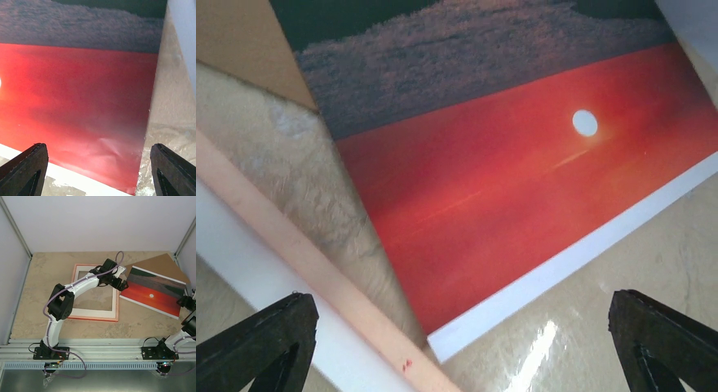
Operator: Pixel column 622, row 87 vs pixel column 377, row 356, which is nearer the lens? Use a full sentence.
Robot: Between pixel column 622, row 87 and pixel column 377, row 356, the one that comes first in depth is pixel column 377, row 356.
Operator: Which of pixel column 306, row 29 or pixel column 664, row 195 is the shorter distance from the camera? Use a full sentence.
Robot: Of pixel column 306, row 29 and pixel column 664, row 195, the camera is closer to pixel column 306, row 29.
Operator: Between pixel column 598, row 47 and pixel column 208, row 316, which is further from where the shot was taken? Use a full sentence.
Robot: As for pixel column 208, row 316 and pixel column 598, row 47, the farther away is pixel column 598, row 47.
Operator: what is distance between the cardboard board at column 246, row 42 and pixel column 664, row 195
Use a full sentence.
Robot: The vector from the cardboard board at column 246, row 42 to pixel column 664, row 195 has a length of 34.9 centimetres.
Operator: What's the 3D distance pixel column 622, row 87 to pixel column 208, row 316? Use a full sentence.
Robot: In the real scene, pixel column 622, row 87 and pixel column 208, row 316 are separated by 36.5 centimetres, point to point.
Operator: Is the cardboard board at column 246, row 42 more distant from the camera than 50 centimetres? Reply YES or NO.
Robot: NO
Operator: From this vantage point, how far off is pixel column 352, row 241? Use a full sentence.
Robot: From where the picture was taken, pixel column 352, row 241 is about 19.4 centimetres away.
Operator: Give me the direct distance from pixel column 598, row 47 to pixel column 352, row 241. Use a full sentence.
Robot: Taking depth into account, pixel column 598, row 47 and pixel column 352, row 241 are 29.2 centimetres apart.
